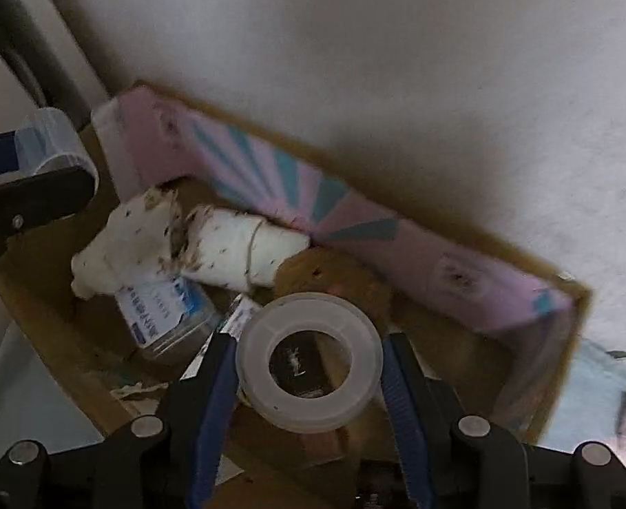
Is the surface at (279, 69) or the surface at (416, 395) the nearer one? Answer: The surface at (416, 395) sits closer.
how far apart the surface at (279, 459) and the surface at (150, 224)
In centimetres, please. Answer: Approximately 17.5 cm.
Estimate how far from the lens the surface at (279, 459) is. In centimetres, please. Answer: Somewhere near 23.4 cm.
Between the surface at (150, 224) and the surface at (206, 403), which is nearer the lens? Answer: The surface at (206, 403) is closest.
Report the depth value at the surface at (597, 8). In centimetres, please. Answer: Looks like 9.1 cm.
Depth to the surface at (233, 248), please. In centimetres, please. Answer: I'd say 26.6 cm.
